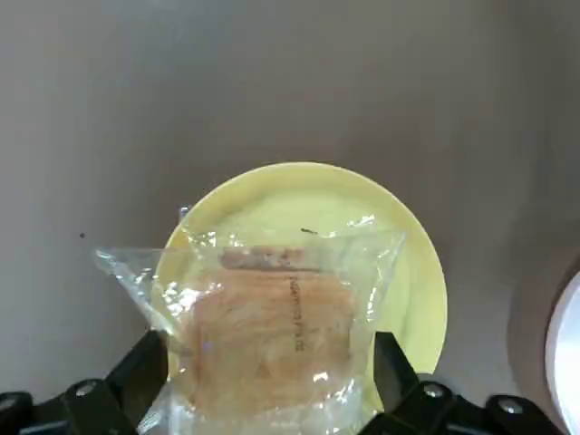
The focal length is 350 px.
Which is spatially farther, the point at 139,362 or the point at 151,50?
the point at 151,50

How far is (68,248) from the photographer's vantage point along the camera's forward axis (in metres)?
0.233

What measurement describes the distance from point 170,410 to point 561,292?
10.39 inches

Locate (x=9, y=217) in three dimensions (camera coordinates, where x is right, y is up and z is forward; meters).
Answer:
(-0.187, 0.004, 0.231)

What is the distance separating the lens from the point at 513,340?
0.806ft

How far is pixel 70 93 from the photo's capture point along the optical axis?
0.233 meters

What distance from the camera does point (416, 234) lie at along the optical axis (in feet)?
0.738

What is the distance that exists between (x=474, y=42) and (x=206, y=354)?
0.264 m

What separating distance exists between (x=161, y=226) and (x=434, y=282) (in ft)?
0.602

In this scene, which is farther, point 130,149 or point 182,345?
point 130,149

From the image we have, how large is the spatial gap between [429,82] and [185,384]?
238 millimetres

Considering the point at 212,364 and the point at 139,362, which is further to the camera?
the point at 212,364

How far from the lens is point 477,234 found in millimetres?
245

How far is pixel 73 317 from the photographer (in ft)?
0.764

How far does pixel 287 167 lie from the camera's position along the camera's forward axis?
0.719ft

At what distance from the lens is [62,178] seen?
0.763ft

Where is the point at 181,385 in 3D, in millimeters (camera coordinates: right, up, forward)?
(-47, -70, 150)
